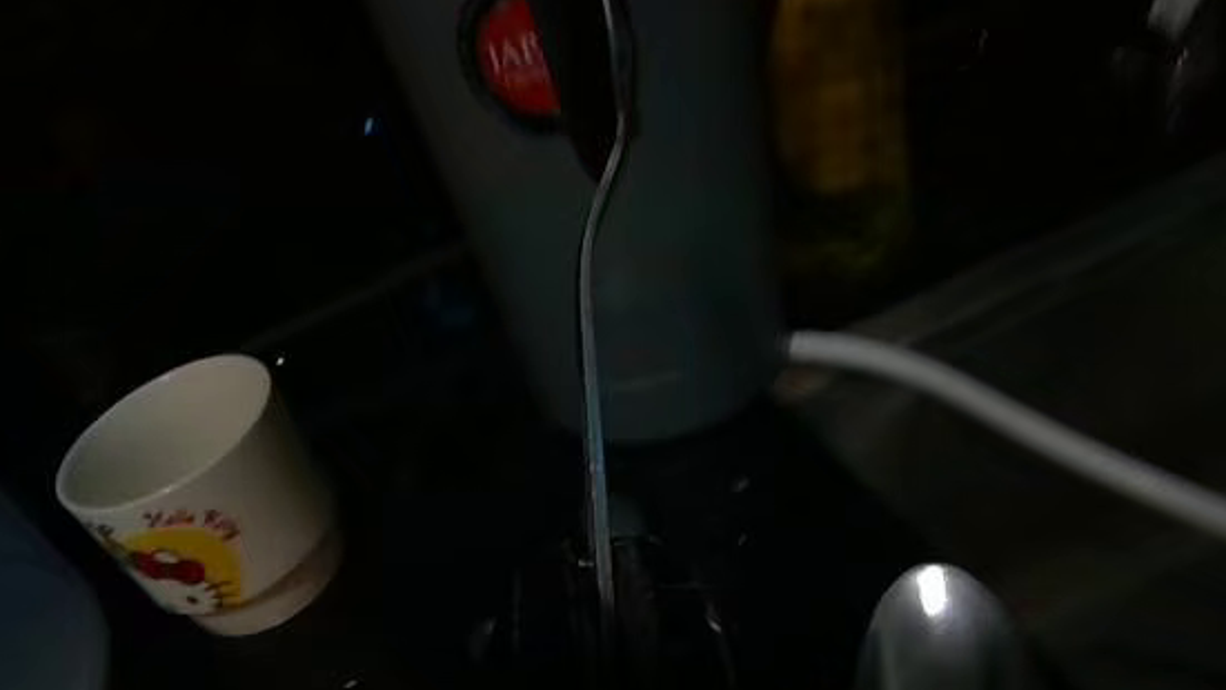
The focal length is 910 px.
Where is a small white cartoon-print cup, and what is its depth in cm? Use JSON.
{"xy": [201, 493], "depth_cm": 29.9}
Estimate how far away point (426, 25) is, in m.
0.258
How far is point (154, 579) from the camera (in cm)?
32.2
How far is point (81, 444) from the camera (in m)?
0.331
